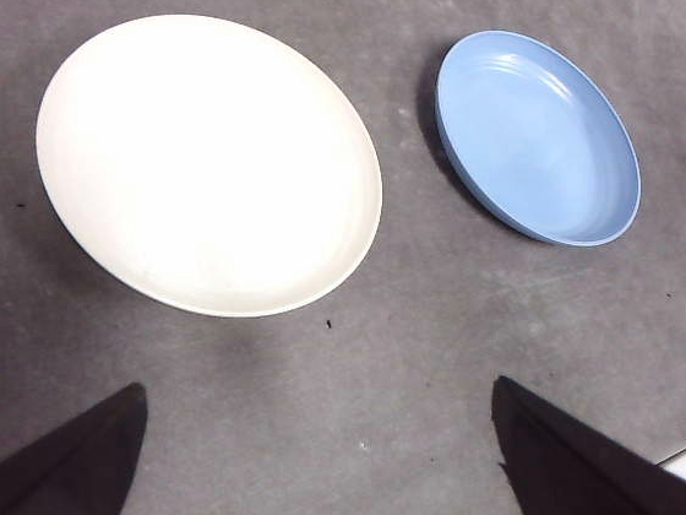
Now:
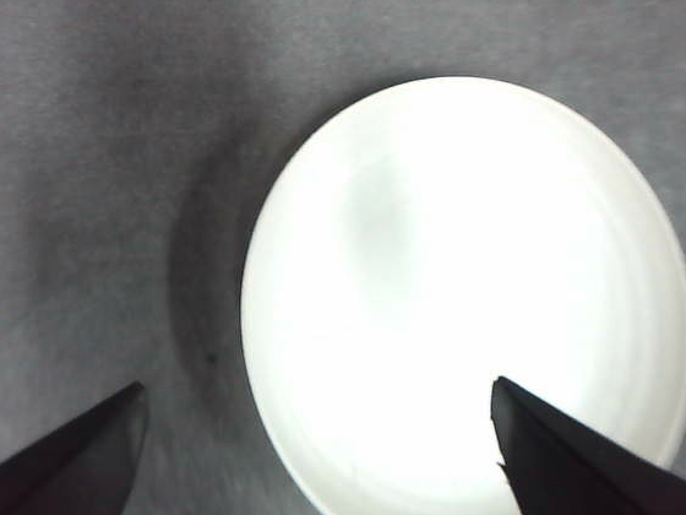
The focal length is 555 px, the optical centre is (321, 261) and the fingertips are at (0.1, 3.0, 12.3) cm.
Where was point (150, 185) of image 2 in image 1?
out of view
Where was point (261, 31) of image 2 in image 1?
out of view
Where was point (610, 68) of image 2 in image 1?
[313, 32]
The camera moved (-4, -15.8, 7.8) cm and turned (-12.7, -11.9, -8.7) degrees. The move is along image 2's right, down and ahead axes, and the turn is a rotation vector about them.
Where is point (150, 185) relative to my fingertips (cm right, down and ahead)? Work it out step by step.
Match in image 1: out of view, so can't triangulate
Depth ≈ 23.5 cm
Right of the camera = (x - centre x) × depth / focal length = (150 - 321) × 23.5 / 555 = -7.2 cm
Down from the camera = (y - centre y) × depth / focal length = (185 - 261) × 23.5 / 555 = -3.2 cm
Offset = (right, down, depth) - fingertips = (-7.2, -3.2, 23.5) - (0.1, 3.0, 12.3) = (-7.3, -6.2, 11.2) cm
Between the fingers? no
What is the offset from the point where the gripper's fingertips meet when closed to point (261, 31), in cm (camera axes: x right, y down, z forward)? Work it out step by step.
Match in image 1: out of view, so can't triangulate
Depth ≈ 25.5 cm
Right of the camera = (x - centre x) × depth / focal length = (261 - 321) × 25.5 / 555 = -2.8 cm
Down from the camera = (y - centre y) × depth / focal length = (31 - 261) × 25.5 / 555 = -10.6 cm
Offset = (right, down, depth) - fingertips = (-2.8, -10.6, 25.5) - (0.1, 3.0, 12.3) = (-2.9, -13.6, 13.2) cm
Between the fingers? no
